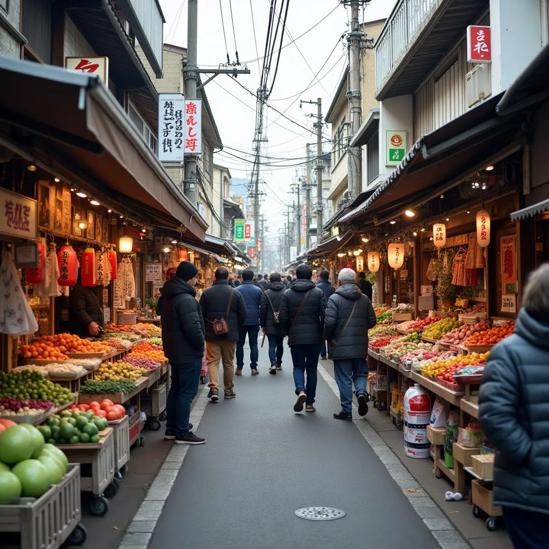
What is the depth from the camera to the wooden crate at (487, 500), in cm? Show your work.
Opposite edges: (475, 479), (491, 516)
Actual size parallel to the image plane ~ 35.8 cm
Size in pixels = sqrt((491 - 475)**2 + (516 - 479)**2) = 40 px
Focal length ~ 620 px
Distance from the camera = focal length * actual size / size in pixels = 620 * 35.8 / 40 = 554.9 cm
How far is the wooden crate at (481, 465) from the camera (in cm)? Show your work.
Opposite edges: (485, 453), (485, 480)
Actual size parallel to the image plane ~ 24.1 cm
Size in pixels = 480 - 453 = 27 px
Distance from the camera = focal length * actual size / size in pixels = 620 * 24.1 / 27 = 553.4 cm
